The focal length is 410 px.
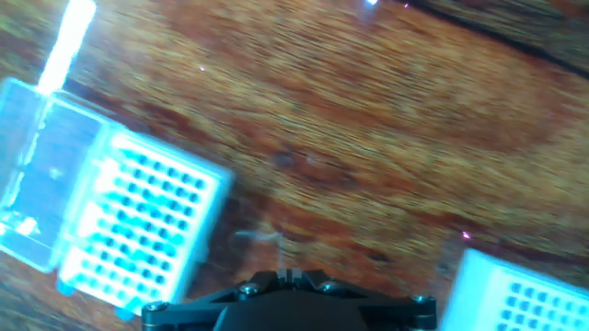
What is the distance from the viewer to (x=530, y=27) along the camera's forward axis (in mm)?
355

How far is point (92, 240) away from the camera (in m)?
0.296

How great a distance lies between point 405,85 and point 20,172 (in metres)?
0.332

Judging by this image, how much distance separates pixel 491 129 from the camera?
35.7 centimetres

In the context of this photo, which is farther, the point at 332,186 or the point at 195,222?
the point at 332,186

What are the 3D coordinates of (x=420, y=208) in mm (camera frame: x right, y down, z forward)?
(106, 40, 359)

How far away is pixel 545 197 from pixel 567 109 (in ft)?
0.253

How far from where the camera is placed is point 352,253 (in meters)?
0.359

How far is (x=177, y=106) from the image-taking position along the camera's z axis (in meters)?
0.352

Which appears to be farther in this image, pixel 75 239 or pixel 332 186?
pixel 332 186

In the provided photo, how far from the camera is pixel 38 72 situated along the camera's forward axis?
0.348 meters

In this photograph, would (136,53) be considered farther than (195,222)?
Yes

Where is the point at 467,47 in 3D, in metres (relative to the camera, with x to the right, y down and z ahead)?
(0.144, -0.097, 0.354)

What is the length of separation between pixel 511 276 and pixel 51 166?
374 millimetres

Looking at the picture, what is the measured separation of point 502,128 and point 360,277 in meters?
0.177

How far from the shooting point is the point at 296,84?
13.89 inches

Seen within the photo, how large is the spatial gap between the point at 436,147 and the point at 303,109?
0.119 m

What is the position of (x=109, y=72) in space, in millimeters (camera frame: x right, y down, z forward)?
(-158, -75, 350)

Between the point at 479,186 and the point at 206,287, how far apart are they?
25.0cm

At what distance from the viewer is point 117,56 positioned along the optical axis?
349 mm

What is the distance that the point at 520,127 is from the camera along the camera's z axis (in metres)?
0.358
